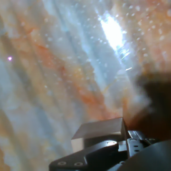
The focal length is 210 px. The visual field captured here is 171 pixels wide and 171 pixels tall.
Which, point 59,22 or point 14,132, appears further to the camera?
point 14,132

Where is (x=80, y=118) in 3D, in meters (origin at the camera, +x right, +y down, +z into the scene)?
(-0.006, 0.038, 0.249)

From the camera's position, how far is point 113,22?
0.749 feet

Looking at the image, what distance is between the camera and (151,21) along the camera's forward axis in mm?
221

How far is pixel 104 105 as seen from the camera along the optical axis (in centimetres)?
24.2

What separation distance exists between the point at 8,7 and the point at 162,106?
0.664 feet

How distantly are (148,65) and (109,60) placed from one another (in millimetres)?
42

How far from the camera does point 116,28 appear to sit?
0.229 m

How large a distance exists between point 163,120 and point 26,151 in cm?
16.6

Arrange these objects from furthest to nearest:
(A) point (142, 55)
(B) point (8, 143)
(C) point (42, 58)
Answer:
1. (B) point (8, 143)
2. (C) point (42, 58)
3. (A) point (142, 55)

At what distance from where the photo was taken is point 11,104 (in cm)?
26.1

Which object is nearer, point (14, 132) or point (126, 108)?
point (126, 108)

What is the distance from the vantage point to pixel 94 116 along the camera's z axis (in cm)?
24.5

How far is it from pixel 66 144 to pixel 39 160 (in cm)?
4.1

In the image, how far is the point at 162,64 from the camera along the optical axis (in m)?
0.224

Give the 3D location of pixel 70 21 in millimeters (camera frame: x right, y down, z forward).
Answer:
(-17, -70, 237)

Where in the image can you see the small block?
(99, 134)

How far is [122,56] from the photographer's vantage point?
0.231m
